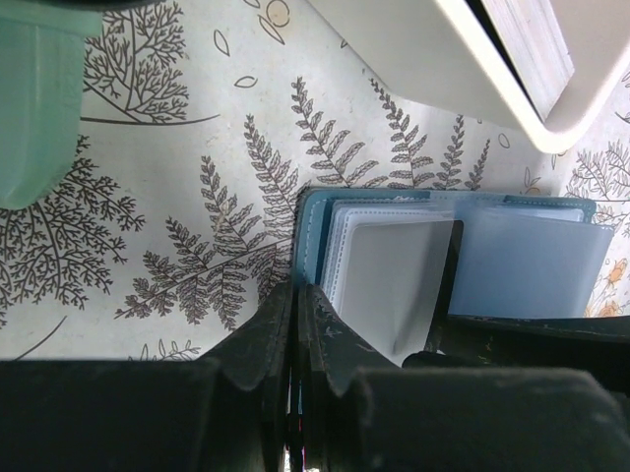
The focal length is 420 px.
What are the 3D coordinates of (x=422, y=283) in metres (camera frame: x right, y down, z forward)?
(0.045, 0.020, 0.177)

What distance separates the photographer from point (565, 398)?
32 mm

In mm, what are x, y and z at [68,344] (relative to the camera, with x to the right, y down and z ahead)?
(-71, 31, 119)

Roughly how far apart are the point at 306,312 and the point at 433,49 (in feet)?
0.228

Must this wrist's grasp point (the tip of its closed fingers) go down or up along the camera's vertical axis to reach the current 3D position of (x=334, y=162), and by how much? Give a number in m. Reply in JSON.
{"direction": "up", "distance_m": 0.046}

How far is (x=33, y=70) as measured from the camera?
0.075m

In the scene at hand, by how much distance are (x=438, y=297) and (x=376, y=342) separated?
0.034 meters

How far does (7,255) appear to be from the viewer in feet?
0.343

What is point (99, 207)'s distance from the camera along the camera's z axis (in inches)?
4.43

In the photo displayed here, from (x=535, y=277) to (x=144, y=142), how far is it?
16.1 centimetres

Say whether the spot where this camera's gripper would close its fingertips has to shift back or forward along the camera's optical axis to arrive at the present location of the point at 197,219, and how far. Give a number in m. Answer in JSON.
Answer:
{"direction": "back", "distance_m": 0.021}

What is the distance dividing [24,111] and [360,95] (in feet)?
0.326

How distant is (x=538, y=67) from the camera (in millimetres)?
101

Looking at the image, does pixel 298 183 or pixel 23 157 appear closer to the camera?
pixel 23 157

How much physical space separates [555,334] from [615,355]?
0.75 inches

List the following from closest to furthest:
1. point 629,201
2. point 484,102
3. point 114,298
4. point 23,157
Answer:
point 23,157
point 484,102
point 114,298
point 629,201

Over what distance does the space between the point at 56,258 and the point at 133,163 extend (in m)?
0.033

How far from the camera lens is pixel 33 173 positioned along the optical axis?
0.083m

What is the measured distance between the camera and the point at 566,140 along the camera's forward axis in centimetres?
10.7

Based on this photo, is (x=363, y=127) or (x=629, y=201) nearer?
(x=363, y=127)

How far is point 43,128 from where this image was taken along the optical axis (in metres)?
0.081

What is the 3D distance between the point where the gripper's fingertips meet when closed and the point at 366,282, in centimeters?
2.9

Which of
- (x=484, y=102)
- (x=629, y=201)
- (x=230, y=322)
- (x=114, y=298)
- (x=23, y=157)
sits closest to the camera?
(x=23, y=157)

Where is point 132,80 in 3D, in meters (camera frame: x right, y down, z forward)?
(-0.047, -0.040, 0.107)

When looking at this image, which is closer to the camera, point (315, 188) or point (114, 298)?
point (114, 298)

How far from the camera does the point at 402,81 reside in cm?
13.2

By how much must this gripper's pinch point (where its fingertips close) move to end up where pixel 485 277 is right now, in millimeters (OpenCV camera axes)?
(79, -2, 34)
